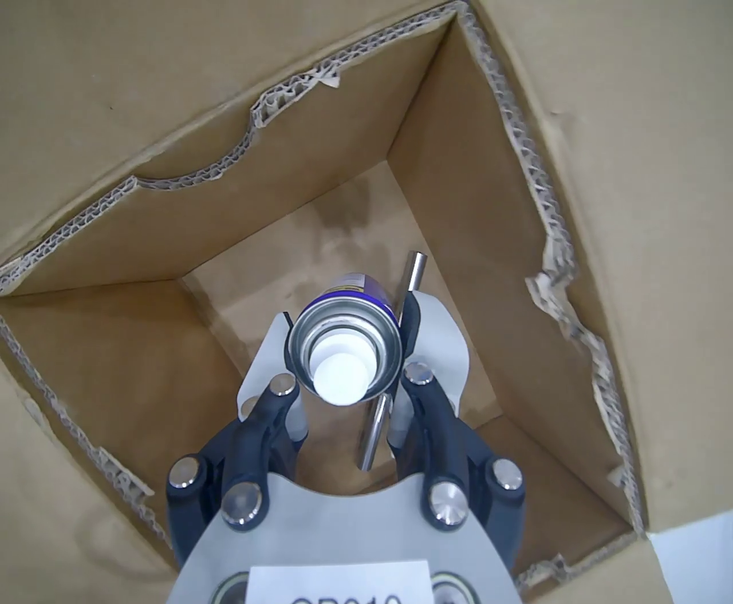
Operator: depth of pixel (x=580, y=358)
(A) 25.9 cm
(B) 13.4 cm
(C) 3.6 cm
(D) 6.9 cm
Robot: (B)
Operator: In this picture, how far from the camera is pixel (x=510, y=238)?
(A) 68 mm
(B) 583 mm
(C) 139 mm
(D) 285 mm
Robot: (C)
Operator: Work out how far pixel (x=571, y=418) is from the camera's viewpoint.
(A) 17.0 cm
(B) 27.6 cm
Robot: (A)
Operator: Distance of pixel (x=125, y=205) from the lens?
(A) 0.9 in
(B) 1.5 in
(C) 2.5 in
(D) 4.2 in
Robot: (D)
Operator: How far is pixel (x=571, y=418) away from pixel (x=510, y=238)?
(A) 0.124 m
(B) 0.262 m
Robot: (A)
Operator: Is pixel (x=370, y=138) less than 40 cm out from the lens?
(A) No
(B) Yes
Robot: (B)
